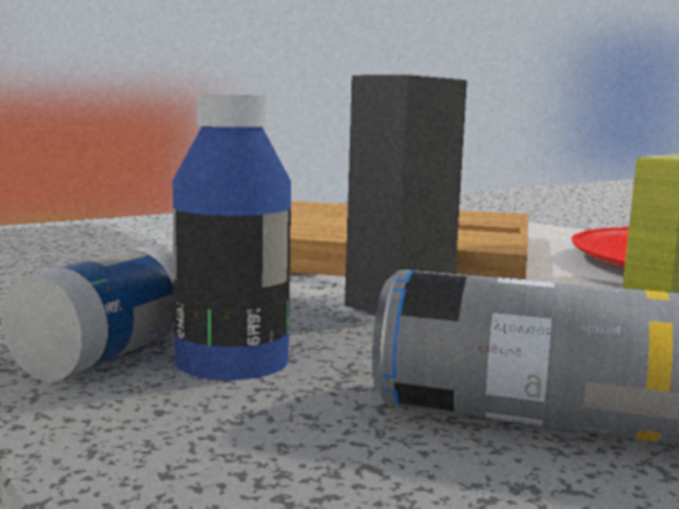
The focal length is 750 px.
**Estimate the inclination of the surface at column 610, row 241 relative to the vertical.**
72 deg

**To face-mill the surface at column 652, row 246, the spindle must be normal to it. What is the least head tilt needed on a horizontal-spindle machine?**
0 deg

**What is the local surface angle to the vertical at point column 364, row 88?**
0 deg

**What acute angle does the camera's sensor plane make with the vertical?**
11 deg

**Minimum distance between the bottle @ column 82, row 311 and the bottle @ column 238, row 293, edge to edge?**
5 mm

